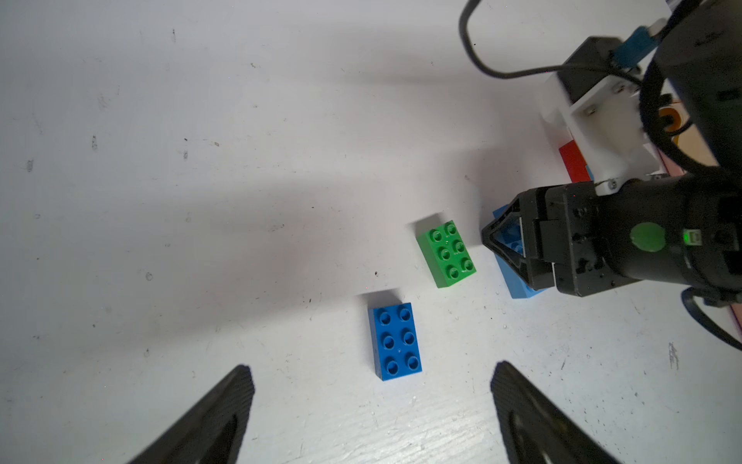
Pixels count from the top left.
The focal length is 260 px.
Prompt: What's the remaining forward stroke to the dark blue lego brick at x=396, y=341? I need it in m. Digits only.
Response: 0.077

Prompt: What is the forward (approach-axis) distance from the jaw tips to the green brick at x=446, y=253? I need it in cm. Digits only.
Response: 13.0

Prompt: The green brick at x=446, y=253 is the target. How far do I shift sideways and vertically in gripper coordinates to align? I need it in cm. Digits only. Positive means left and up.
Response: (-6.7, -3.4)

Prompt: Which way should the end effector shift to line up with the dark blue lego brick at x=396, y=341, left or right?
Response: right

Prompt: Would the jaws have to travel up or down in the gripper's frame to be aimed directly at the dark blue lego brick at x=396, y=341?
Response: down

